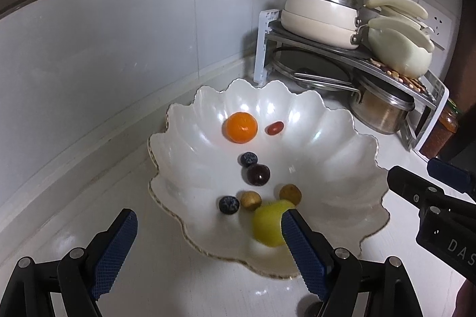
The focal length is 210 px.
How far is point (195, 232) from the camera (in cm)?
15.8
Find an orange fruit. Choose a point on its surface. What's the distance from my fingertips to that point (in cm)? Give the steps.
Where the fingertips would meet: pixel (208, 208), depth ≈ 13.1 cm
Orange fruit: pixel (240, 126), depth ≈ 27.5 cm
Forward = object depth - fingertip depth = 27.5 - 13.1 = 14.4 cm
Right of the fingertips ≈ 4.2 cm
Down from the fingertips ≈ -7.3 cm
Distance = √(forward² + right² + down²) = √(14.4² + 4.2² + (-7.3)²) = 16.7 cm
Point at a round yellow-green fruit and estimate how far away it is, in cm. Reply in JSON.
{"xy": [266, 218], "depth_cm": 17.5}
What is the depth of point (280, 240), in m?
0.172
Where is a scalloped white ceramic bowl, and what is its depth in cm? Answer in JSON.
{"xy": [319, 153], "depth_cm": 27.4}
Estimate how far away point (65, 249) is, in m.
0.189
